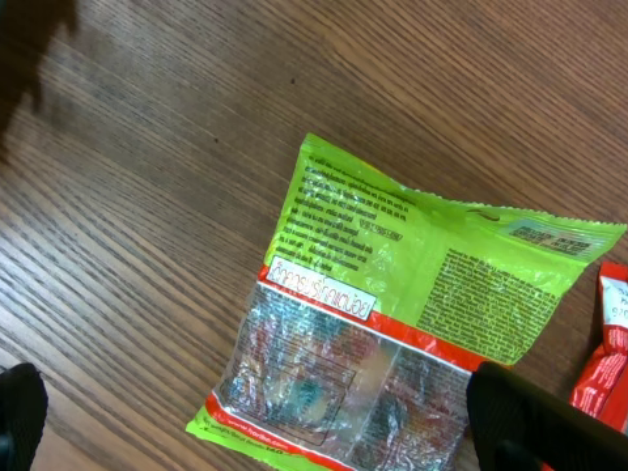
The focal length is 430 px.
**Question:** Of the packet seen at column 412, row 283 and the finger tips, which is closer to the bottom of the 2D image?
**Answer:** The finger tips are nearer the bottom of the 2D image than the packet seen at column 412, row 283.

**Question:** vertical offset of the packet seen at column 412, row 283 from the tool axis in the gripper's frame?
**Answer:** It's 1.2 inches down.

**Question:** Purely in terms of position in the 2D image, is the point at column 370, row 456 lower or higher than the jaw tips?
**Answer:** The point at column 370, row 456 is lower in the 2D image.

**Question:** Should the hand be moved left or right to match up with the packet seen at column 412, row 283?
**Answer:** Easy: right.

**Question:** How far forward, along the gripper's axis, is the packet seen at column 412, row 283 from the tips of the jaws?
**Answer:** About 3.6 inches, forward only.

